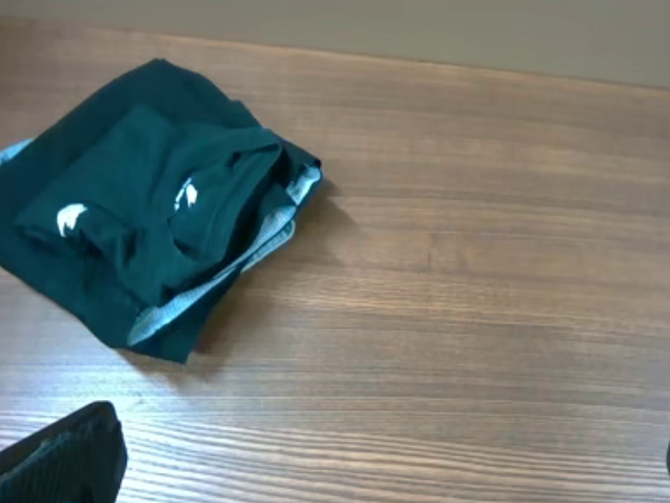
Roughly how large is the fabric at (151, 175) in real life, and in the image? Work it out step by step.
Physical size ~ 25.8 cm
Edge pixels: (57, 302), (216, 89)
Size in the image = sqrt((216 - 57)**2 + (302 - 89)**2) = 266 px
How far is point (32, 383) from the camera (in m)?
0.491
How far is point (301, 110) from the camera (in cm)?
70.0
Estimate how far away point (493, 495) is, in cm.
48.4
